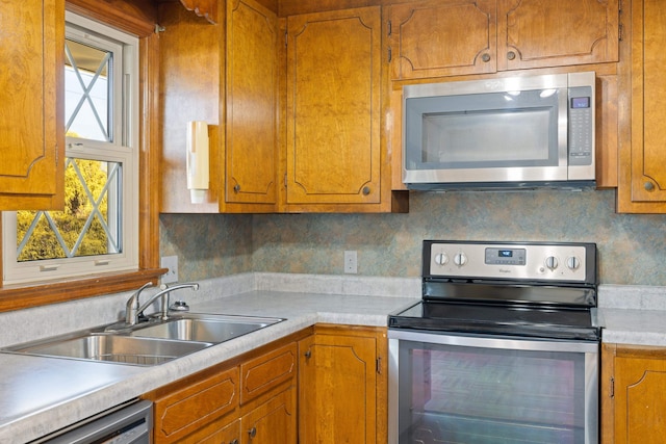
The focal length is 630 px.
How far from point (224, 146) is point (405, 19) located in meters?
0.97

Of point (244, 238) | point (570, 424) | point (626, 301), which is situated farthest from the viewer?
point (244, 238)

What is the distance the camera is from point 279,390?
2.29 m

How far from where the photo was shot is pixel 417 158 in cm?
265

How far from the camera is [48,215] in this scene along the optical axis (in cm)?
214

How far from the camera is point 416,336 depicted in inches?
94.7

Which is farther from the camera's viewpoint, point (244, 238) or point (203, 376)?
point (244, 238)

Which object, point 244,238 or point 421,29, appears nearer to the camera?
point 421,29

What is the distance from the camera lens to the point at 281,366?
89.9 inches

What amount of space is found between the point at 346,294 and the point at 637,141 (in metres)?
1.45

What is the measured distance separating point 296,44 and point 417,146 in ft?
2.50

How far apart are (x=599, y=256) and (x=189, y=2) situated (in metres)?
1.97

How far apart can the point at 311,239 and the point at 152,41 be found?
123cm

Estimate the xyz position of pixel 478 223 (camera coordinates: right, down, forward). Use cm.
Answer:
(67, 0, 290)

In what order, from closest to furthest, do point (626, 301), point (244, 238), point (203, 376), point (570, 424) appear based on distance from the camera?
point (203, 376) → point (570, 424) → point (626, 301) → point (244, 238)

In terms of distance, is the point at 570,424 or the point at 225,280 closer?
the point at 570,424

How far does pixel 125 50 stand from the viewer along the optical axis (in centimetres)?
248

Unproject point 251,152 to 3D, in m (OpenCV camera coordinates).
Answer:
(-0.35, -0.30, 2.68)

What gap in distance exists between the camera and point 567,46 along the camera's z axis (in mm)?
2479

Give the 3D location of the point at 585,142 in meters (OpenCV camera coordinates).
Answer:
(0.96, -0.30, 2.40)

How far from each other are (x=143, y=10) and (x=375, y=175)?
45.4 inches

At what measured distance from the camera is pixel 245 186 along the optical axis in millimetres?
2623

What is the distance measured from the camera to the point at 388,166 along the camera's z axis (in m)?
2.75
